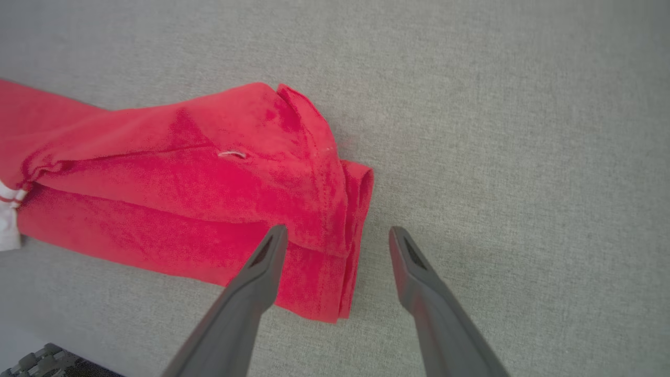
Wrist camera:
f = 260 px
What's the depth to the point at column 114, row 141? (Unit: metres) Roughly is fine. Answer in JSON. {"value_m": 0.17}
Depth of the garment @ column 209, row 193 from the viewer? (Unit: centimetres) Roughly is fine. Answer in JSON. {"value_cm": 17}
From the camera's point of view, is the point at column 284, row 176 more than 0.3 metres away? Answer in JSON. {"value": false}
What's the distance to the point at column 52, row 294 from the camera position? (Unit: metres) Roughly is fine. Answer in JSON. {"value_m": 0.20}
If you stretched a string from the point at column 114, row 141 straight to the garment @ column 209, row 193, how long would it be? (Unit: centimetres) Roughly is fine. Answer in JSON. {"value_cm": 7}
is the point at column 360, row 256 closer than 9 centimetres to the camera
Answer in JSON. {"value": false}
